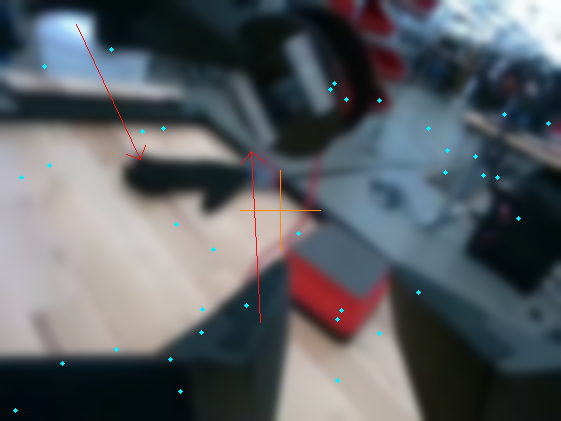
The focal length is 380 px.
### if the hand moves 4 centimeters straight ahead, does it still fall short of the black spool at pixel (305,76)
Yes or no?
yes

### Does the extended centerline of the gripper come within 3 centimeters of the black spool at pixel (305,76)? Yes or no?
no

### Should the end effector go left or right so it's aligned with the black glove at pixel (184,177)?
left

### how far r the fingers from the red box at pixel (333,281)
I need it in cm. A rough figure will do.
26

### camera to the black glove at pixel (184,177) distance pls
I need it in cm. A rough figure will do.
50

